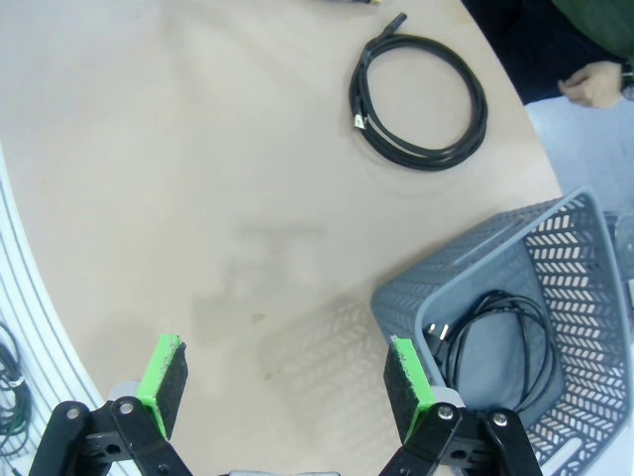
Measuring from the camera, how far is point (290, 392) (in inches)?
13.13

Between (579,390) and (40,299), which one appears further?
(579,390)

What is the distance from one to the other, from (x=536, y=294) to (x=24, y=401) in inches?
24.36

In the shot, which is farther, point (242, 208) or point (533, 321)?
point (533, 321)

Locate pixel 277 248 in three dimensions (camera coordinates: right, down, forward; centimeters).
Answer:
(-3.7, 0.2, 33.4)

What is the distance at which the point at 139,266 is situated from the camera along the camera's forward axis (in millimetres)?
311

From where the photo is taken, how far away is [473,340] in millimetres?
365

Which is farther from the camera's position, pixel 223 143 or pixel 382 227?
pixel 382 227

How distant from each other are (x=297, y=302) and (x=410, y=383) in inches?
9.57

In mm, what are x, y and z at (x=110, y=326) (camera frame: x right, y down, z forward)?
(-201, 78, 305)

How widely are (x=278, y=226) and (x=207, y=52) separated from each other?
0.199 meters

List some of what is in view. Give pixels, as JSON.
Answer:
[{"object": "cable", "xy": [495, 342]}]

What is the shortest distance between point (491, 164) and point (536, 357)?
0.248 metres

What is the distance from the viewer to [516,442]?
7.2 centimetres

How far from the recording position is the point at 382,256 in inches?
13.84

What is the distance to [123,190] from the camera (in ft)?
1.014

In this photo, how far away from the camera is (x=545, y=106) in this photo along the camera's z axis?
141.9 centimetres

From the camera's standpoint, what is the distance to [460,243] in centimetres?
34.1
